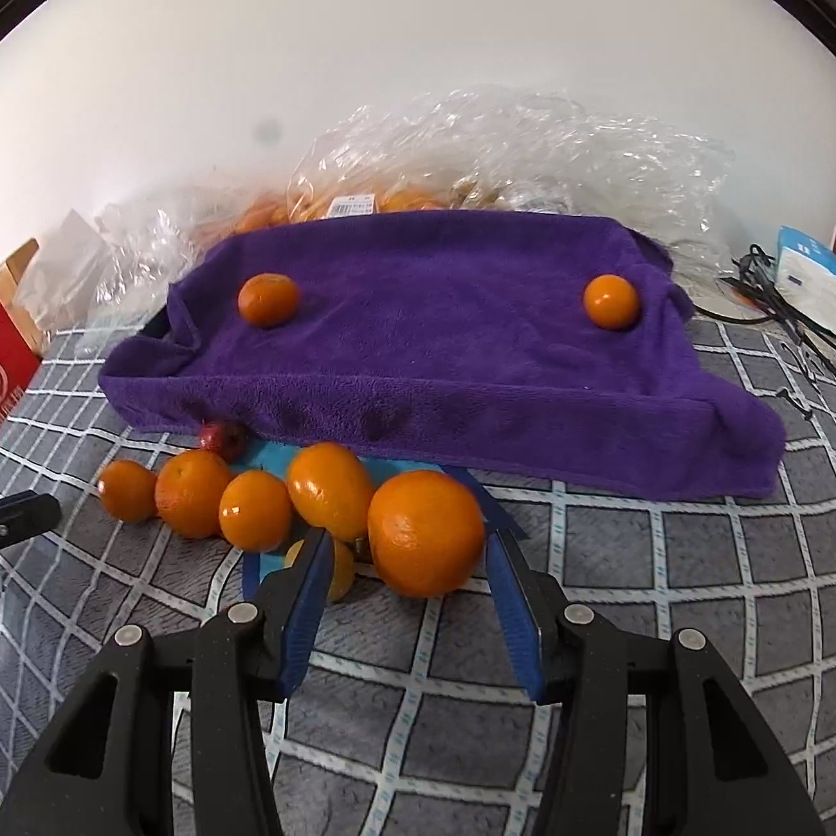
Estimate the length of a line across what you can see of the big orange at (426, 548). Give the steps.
True size: about 4.0 cm
Edge pixels: (426, 471), (426, 597)
Size in the image = 597 - 471 = 126 px
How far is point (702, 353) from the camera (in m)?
0.192
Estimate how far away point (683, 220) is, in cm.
26.8
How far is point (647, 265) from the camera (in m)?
0.191
